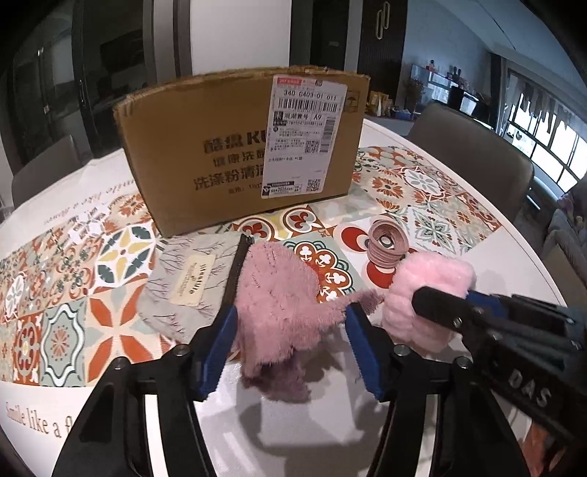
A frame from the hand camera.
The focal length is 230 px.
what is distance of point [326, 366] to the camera Depth: 14.2cm.
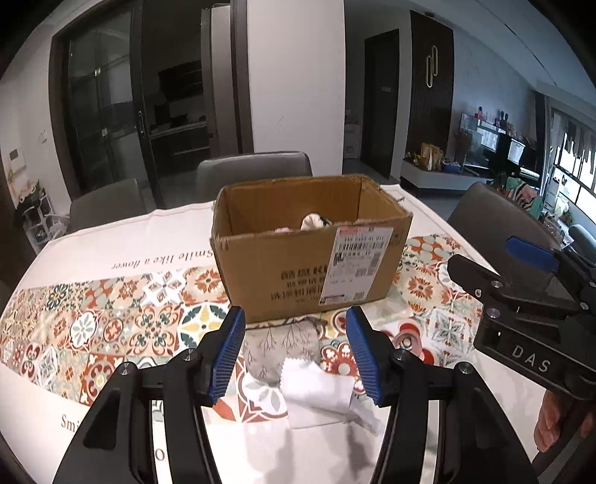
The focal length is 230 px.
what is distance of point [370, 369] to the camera Depth: 7.7cm.
